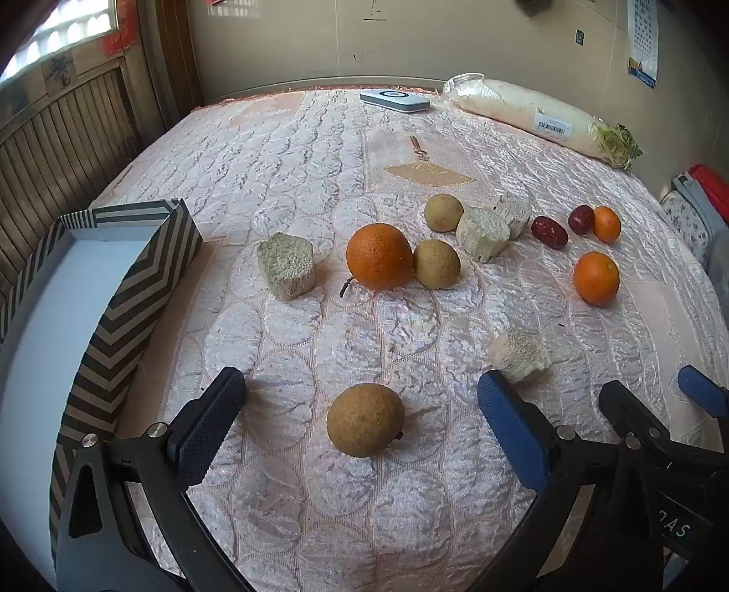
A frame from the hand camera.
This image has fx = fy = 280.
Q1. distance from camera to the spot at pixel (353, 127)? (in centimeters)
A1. 27.2 centimeters

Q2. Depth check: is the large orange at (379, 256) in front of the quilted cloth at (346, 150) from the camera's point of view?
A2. yes

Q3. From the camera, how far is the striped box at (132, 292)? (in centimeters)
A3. 10.3 centimeters

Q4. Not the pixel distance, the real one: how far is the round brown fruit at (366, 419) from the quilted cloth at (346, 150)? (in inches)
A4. 9.0 inches

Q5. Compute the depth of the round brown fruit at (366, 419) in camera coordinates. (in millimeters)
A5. 84 millimeters

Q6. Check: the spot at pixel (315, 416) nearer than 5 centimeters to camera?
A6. no

